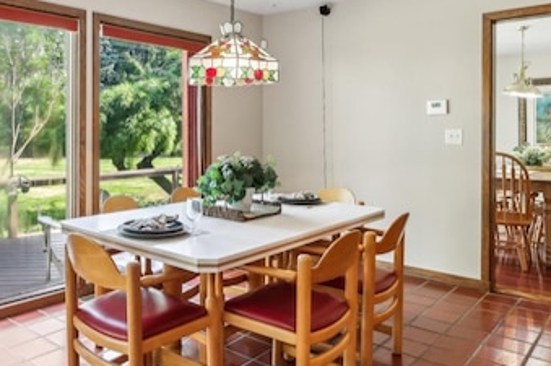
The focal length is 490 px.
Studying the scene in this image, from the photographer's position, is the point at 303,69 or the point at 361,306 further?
the point at 303,69

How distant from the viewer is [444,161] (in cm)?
441

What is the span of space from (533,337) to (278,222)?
184cm

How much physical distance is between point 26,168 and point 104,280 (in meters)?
1.86

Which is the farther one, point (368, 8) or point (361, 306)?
point (368, 8)

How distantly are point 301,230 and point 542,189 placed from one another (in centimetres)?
355

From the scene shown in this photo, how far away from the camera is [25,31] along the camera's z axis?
10.5 ft

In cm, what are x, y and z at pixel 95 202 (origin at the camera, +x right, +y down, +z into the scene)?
(-138, 15, 364)

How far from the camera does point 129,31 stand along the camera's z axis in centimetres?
382

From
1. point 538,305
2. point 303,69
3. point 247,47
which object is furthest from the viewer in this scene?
point 303,69

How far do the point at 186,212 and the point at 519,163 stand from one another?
10.6 ft

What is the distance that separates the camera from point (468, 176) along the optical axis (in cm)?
431

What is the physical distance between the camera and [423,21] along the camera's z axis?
4361 mm

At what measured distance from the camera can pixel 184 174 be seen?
4626mm

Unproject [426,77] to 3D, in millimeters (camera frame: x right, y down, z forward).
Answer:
(1245, -914, 4410)

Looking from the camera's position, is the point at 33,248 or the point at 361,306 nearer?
the point at 361,306

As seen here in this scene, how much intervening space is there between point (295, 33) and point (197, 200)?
284 cm

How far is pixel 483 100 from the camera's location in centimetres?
416

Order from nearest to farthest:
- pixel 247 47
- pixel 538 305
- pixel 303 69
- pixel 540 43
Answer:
pixel 247 47
pixel 538 305
pixel 303 69
pixel 540 43

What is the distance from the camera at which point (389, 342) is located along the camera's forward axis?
3200 mm

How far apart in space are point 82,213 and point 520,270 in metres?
3.87

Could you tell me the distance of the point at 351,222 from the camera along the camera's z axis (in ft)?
9.23

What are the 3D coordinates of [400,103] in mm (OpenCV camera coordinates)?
(1061, -716, 4546)
